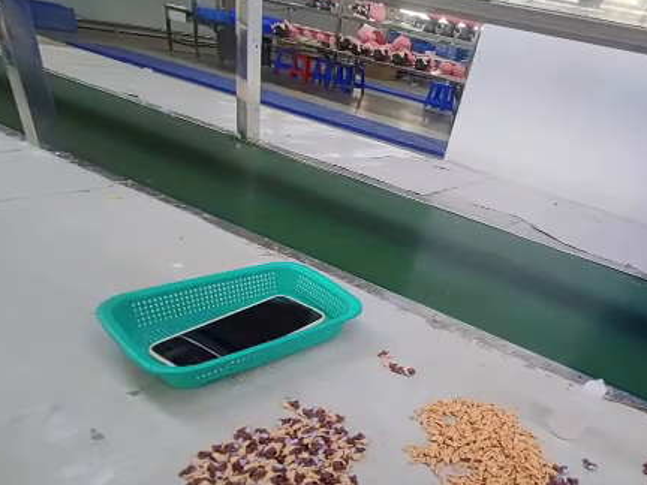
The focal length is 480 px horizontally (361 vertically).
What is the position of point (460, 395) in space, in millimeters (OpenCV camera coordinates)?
(133, 204, 449)

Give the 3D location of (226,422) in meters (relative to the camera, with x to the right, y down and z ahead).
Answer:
(-0.079, 0.202, 0.427)

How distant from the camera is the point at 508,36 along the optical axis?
1228 mm

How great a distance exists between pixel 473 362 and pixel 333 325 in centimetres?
16.4

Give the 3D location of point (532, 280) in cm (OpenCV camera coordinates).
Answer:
(32.6, 7.8, 69.9)

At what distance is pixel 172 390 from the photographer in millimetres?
462

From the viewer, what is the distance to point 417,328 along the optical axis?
0.552 m

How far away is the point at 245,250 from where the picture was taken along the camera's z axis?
72.4 centimetres

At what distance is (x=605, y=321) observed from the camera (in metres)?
0.608

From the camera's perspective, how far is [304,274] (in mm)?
595

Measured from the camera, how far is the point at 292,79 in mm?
6022

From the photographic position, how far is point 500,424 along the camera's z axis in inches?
15.72

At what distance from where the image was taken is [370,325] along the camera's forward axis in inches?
22.01
